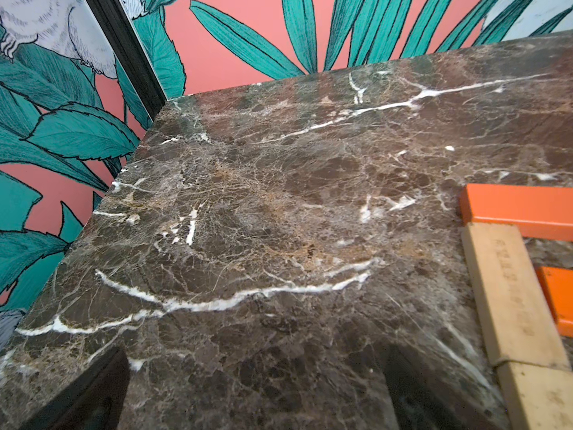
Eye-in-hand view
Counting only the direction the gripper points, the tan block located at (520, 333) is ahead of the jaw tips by 2.4 centimeters.
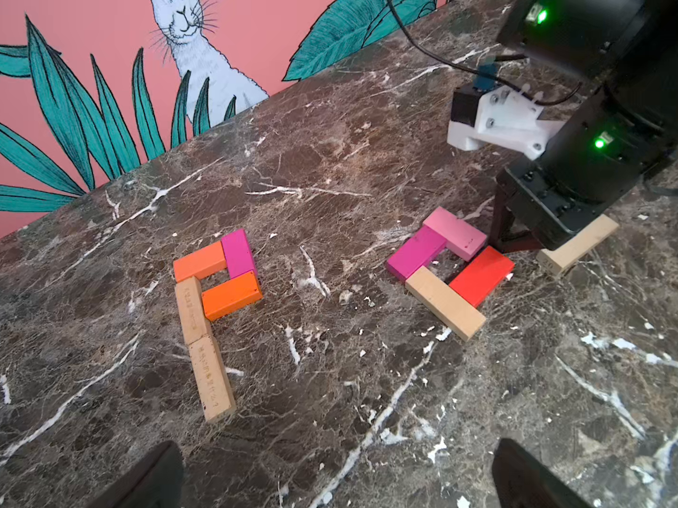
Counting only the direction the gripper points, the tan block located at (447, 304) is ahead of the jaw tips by 19.0 centimeters.
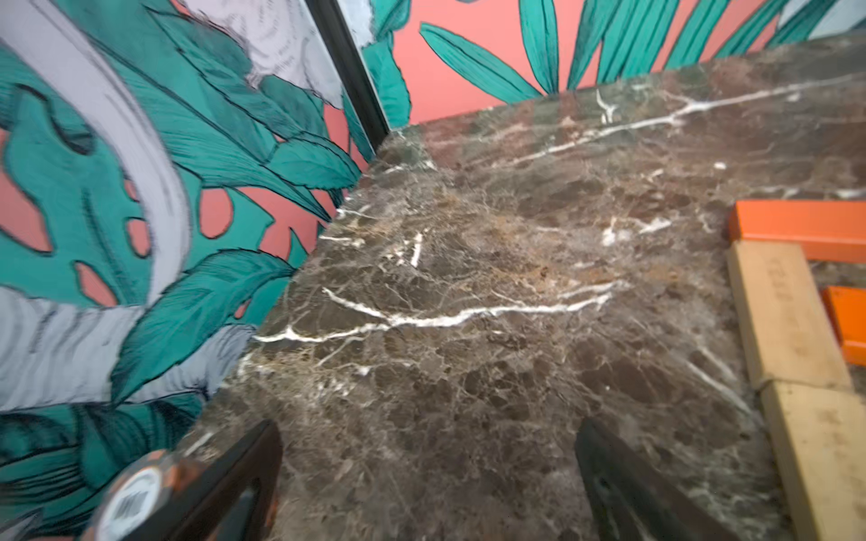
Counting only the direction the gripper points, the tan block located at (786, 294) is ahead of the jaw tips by 5.6 centimeters.
